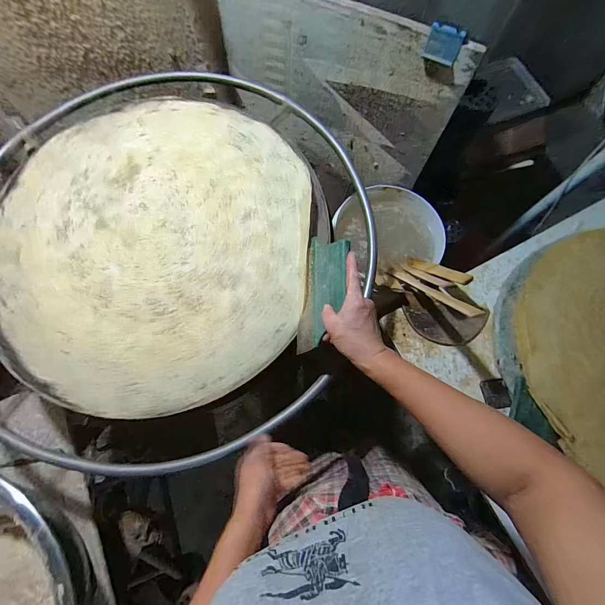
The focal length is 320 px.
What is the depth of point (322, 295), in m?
0.496
